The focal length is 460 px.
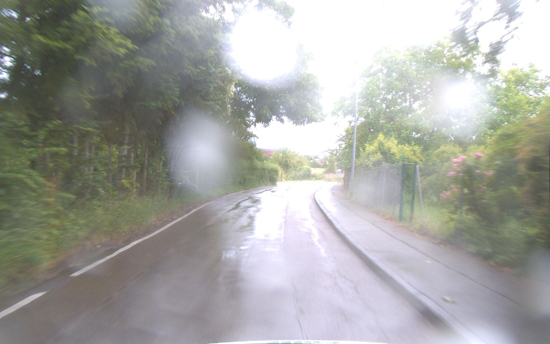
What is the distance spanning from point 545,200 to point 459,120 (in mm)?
18173

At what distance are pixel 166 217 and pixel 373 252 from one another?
24.6 ft

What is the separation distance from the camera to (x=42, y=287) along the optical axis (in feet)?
18.9

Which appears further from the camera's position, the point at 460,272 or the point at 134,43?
the point at 134,43

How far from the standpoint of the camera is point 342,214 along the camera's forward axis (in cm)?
1459

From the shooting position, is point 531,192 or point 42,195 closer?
point 531,192

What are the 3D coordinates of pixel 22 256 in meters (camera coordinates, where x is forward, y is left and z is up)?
(5.52, 3.07, -0.99)

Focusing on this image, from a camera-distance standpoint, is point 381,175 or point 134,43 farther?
point 381,175

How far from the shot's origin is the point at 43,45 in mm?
6427

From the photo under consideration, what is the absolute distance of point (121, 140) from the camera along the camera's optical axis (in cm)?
1236

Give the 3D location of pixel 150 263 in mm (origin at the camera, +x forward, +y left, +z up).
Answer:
(7259, 2021, -1413)

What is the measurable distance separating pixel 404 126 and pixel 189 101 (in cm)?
1776

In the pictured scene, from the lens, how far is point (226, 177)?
25.1 metres

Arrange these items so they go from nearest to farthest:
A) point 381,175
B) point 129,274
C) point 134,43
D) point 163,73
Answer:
point 129,274, point 134,43, point 163,73, point 381,175

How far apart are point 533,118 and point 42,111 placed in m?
7.93

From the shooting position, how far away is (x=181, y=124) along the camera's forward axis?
14740 mm

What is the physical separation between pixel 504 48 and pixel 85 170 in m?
7.59

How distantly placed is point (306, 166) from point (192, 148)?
187 ft

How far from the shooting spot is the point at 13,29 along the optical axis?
6.49 m

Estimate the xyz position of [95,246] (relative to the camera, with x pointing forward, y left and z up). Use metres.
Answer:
(8.21, 3.27, -1.30)

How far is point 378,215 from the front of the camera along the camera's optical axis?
14.3 metres

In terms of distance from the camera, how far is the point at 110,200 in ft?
32.5

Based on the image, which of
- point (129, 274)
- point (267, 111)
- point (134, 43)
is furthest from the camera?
point (267, 111)
